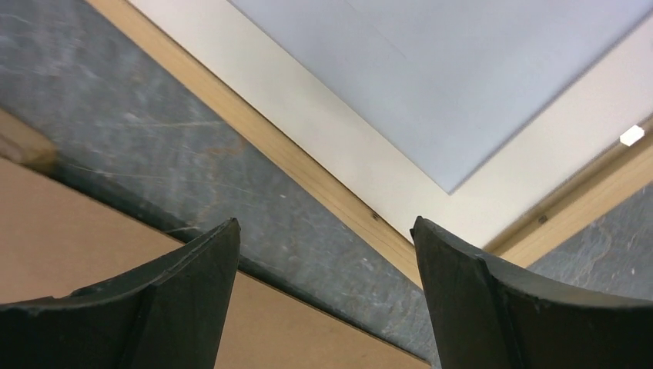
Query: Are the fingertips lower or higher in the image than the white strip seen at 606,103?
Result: The fingertips are lower in the image.
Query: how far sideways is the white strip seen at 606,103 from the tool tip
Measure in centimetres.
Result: 14.1 centimetres to the right, more or less.
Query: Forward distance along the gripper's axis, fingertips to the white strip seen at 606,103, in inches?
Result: About 2.2 inches along the axis.
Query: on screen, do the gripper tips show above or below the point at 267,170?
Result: In the photo, the gripper tips are below the point at 267,170.
